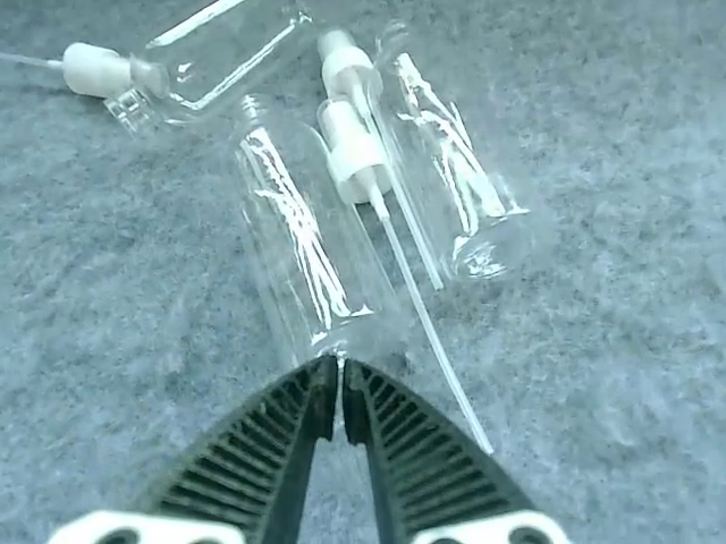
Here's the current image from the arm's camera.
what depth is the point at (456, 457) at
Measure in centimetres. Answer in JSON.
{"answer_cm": 9.3}

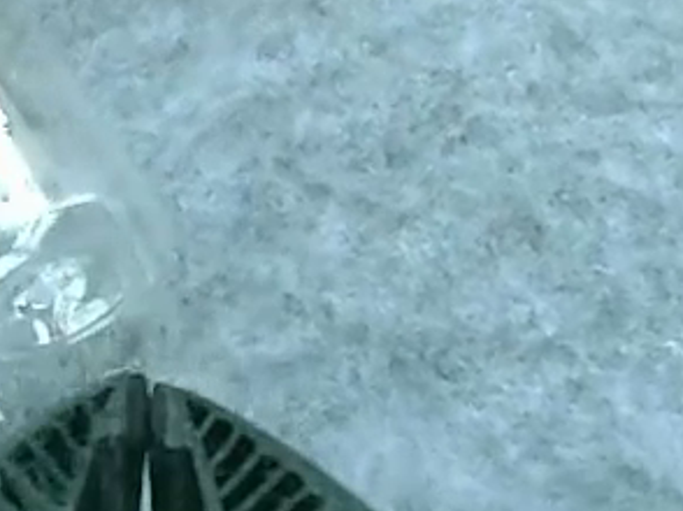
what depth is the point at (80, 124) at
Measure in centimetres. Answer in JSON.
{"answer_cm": 20.3}

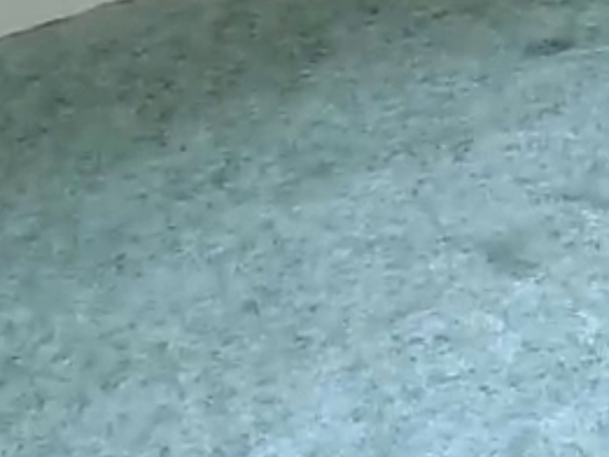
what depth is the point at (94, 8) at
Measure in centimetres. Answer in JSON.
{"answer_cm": 43.4}

